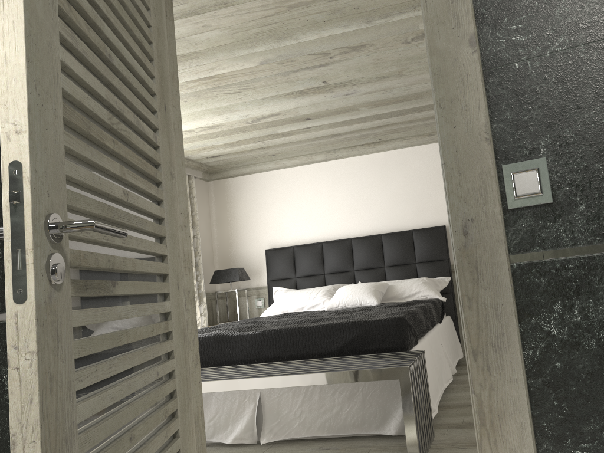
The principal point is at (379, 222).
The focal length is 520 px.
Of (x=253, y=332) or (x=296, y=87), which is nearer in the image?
(x=253, y=332)

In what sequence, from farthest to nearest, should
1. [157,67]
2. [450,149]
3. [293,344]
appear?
[293,344], [157,67], [450,149]

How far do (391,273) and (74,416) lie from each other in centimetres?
539

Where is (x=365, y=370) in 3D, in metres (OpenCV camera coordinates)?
(-0.08, 0.84, 2.91)

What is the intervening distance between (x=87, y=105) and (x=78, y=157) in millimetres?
139

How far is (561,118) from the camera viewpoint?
1439mm

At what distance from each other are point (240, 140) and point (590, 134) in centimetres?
497

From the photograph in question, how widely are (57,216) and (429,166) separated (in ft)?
18.6

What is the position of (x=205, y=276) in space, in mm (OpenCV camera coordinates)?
(-2321, 717, 6881)

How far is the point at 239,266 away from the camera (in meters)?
7.03

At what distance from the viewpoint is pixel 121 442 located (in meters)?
1.27

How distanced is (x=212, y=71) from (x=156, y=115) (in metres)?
2.31

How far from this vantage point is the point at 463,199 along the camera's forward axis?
1518mm

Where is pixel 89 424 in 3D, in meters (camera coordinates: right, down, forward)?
(-0.65, 0.45, 1.15)

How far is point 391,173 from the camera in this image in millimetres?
6640

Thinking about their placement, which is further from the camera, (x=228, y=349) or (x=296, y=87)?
(x=296, y=87)

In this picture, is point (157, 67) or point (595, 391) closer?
point (595, 391)

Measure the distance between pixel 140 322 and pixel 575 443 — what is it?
1.28m

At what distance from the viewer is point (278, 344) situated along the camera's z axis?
3.72 m

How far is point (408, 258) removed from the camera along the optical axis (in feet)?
20.9

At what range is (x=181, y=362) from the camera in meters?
1.85

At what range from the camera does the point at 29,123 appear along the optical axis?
993mm

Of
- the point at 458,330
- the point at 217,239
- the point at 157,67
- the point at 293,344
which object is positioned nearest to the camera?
the point at 157,67
